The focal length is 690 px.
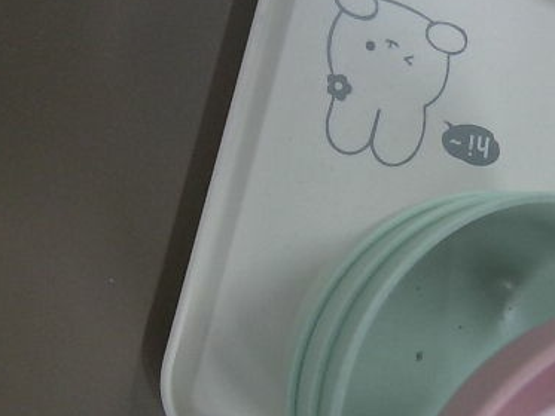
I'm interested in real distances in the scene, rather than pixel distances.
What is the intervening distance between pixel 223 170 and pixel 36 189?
6.3 centimetres

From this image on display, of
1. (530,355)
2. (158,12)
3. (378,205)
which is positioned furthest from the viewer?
(378,205)

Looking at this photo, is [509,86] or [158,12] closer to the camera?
[158,12]

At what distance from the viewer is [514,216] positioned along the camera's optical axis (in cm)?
21.8

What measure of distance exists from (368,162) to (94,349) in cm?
12.2

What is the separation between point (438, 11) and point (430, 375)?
0.144 metres

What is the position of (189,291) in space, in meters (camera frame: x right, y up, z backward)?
(-0.031, -0.030, -0.250)

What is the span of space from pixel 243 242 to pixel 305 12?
89 millimetres

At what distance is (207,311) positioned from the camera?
0.255 meters

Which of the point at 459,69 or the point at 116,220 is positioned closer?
the point at 116,220

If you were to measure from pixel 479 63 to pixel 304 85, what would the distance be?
0.256ft

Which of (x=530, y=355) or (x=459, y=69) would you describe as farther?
(x=459, y=69)

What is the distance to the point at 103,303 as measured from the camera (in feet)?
0.813

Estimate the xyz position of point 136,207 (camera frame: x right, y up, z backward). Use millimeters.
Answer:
(-49, 0, -249)

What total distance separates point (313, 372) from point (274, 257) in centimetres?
7.6

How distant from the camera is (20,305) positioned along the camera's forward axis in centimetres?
24.0

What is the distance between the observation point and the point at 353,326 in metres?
0.183

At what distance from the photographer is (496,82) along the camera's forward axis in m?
0.286

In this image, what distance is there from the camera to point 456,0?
27.8 cm

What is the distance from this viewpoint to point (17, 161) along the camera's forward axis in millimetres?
237

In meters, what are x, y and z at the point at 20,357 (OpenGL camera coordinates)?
(-0.086, -0.050, -0.241)

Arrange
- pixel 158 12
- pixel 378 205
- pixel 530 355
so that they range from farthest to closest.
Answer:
pixel 378 205, pixel 158 12, pixel 530 355

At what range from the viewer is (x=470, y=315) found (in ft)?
0.820
